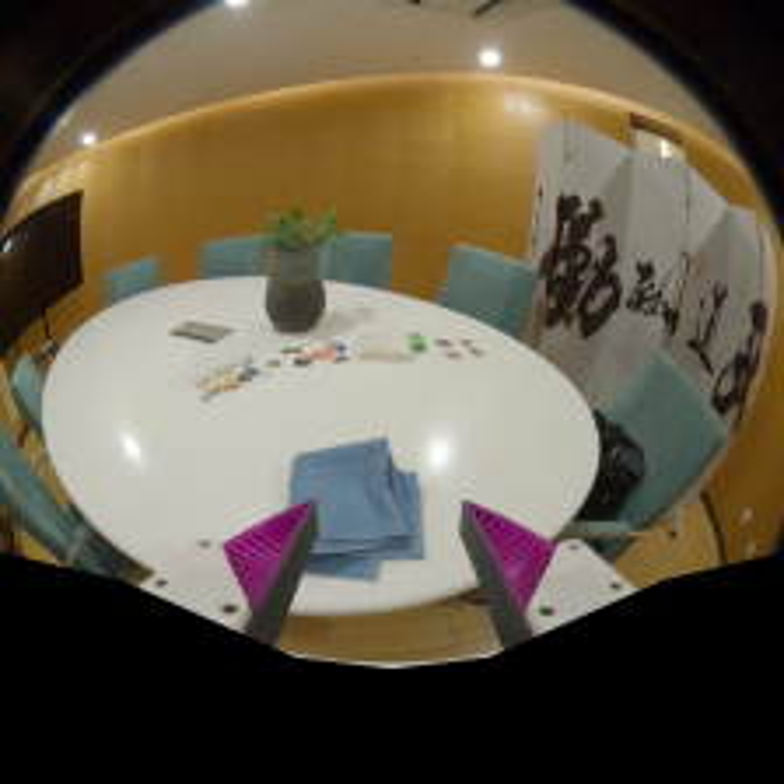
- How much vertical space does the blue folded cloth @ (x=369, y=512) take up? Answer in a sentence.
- It's 0.059 metres tall.
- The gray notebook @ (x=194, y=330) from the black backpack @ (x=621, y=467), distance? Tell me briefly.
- Close to 1.485 metres.
